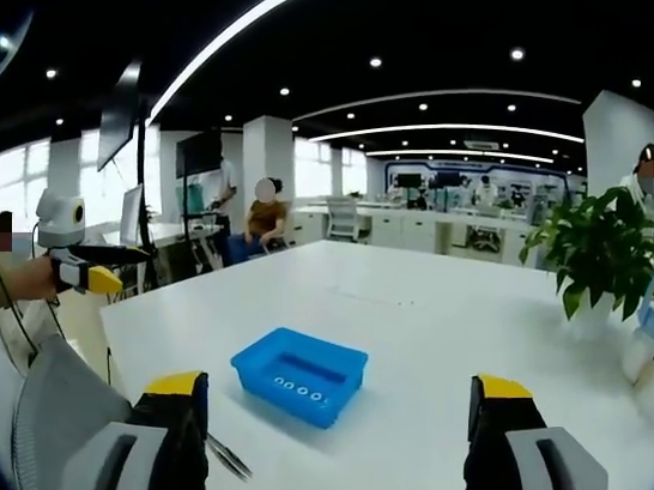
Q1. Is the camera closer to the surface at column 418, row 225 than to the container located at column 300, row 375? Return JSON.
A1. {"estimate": false}

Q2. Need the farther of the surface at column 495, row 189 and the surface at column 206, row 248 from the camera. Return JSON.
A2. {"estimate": "surface at column 495, row 189"}

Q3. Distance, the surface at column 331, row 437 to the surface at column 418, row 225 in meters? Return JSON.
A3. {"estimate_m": 2.54}

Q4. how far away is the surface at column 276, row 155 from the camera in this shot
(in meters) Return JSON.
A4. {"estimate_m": 4.03}

